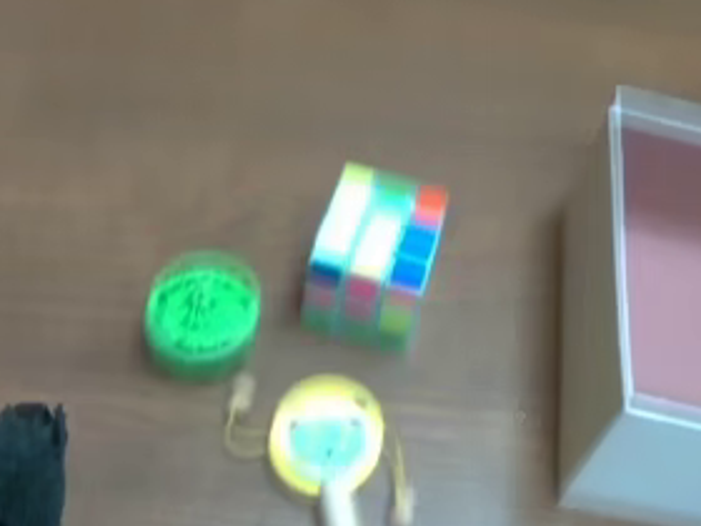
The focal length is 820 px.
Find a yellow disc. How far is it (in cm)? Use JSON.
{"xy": [324, 444], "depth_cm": 36.2}
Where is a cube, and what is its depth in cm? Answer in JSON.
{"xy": [374, 254], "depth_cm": 38.4}
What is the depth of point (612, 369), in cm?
34.1
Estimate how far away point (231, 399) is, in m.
0.37
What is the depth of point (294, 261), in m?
0.44
